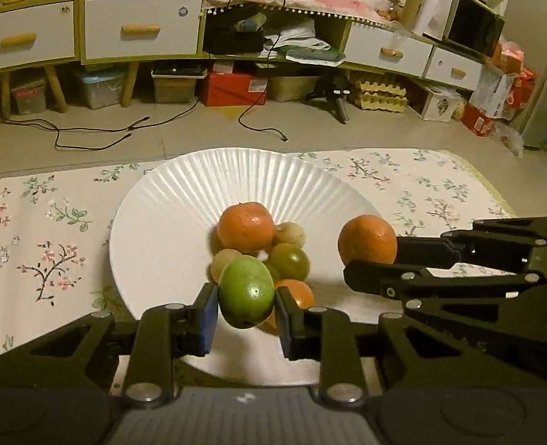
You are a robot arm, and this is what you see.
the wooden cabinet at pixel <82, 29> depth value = 770 millimeters.
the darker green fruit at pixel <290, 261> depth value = 239 millimeters.
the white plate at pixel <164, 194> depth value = 249 millimeters.
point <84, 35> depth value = 784 millimeters.
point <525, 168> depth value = 1537 millimeters.
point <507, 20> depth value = 1286 millimeters.
